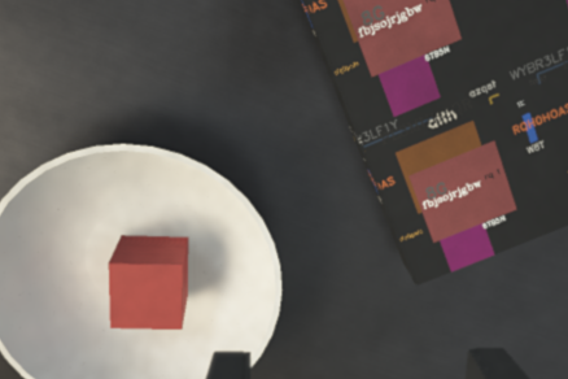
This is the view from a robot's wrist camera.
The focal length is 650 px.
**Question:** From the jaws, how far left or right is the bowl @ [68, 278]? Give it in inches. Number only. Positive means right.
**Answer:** -4.8

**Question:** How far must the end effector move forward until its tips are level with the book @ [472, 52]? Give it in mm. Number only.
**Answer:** 201

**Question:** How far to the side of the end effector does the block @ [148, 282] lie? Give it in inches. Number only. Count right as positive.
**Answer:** -2.9

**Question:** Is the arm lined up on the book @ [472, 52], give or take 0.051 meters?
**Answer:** No

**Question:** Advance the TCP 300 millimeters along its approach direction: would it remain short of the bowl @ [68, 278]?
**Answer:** No

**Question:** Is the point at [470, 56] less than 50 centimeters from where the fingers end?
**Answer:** Yes

